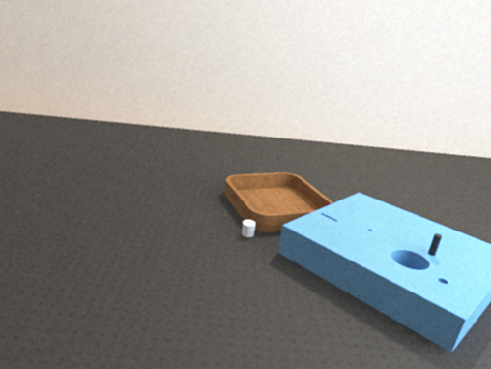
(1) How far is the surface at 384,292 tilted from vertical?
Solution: 0°.
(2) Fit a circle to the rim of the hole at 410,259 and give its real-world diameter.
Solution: 1.6 inches.
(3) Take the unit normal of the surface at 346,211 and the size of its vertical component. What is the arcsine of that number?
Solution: 90°.
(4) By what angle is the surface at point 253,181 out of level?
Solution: 90°.
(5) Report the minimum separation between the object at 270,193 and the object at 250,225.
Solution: 0.4 inches.
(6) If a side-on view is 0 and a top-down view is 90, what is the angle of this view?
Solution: 22°.
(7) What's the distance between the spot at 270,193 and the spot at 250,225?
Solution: 5.8 inches.
